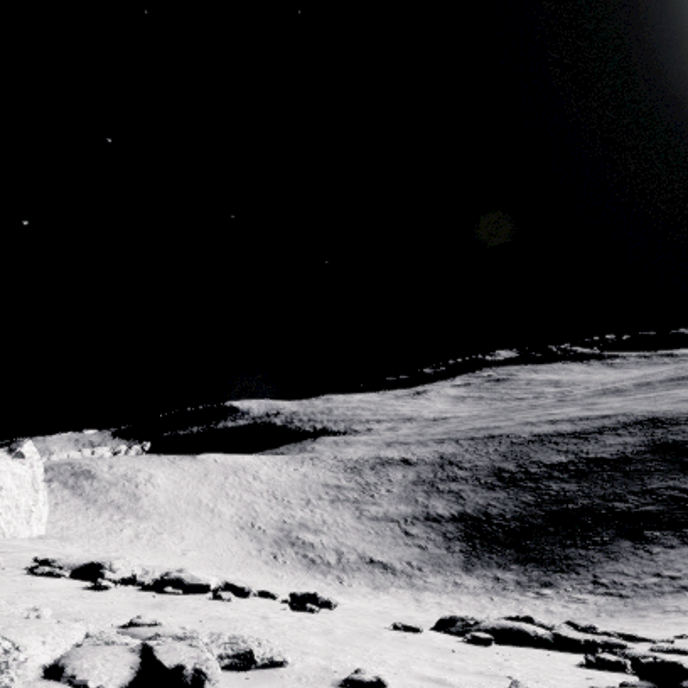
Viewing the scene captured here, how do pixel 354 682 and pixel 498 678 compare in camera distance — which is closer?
pixel 354 682

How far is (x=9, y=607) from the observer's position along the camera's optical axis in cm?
760

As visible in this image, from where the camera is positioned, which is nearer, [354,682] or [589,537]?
[354,682]

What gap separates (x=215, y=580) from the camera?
48.7 ft

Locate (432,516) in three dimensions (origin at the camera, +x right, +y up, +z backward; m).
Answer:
(11.18, -21.05, -66.86)

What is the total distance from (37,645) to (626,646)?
11.3m

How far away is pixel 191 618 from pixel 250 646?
4.39 meters

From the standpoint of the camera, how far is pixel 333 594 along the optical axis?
46.2 m

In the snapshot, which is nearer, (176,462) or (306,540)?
(306,540)

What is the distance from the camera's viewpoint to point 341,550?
192 feet

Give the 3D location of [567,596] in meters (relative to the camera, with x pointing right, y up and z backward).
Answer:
(17.11, -19.08, -41.08)

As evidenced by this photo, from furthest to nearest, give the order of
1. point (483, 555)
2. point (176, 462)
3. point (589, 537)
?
point (176, 462) > point (483, 555) > point (589, 537)

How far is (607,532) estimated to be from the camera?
51348mm

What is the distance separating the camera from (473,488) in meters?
74.6

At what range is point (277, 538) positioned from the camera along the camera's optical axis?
60580 millimetres

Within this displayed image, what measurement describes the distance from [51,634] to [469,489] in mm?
73580

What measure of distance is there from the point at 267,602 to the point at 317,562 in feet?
141

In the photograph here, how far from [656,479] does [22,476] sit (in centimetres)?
6316

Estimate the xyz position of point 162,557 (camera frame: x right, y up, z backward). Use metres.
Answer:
(-14.99, -18.00, -48.88)

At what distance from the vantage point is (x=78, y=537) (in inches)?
1951

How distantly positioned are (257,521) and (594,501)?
3838 cm

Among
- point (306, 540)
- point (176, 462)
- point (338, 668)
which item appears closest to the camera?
point (338, 668)

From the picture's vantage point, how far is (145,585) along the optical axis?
564 inches
